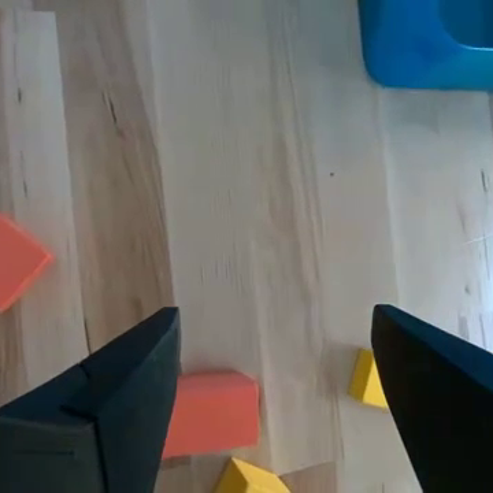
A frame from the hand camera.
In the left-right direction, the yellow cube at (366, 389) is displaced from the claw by 0.059 m right.
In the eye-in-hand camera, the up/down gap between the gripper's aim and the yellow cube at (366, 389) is 0.104 m down.
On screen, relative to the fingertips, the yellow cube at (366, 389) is lower.
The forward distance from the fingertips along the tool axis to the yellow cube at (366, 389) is 0.106 m.
